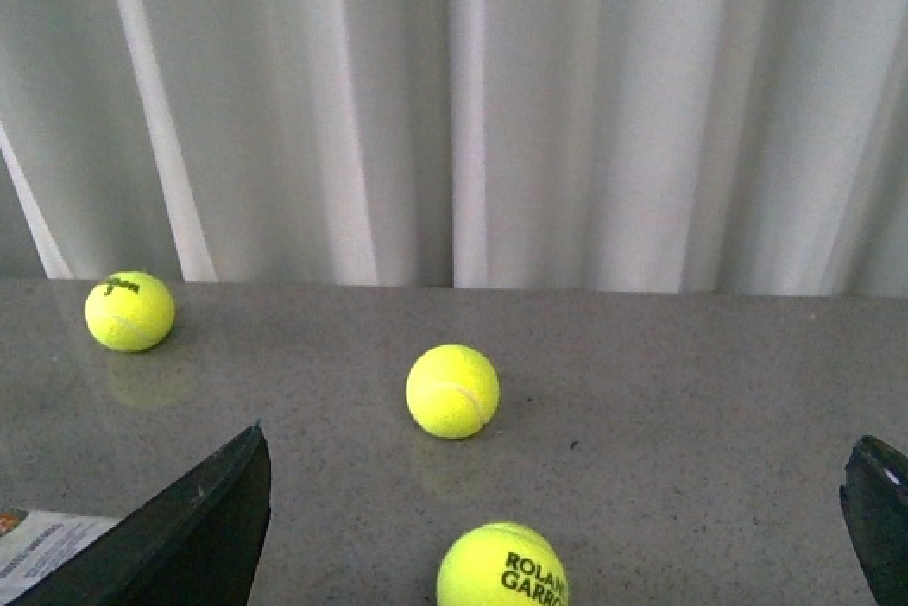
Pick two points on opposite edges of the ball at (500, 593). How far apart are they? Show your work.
Physical size ≈ 6.7 cm
Edge pixels: (437, 593), (568, 593)
Size in the image = 568 - 437 = 131 px
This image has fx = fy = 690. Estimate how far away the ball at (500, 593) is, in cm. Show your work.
Distance from the camera = focal length · physical size / size in the image = 690 · 6.7 / 131 = 35.3 cm
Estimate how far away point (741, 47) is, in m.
0.606
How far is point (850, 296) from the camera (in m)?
0.749
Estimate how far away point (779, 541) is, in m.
0.430
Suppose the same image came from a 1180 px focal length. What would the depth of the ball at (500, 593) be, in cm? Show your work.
Distance from the camera = focal length · physical size / size in the image = 1180 · 6.7 / 131 = 60.4 cm
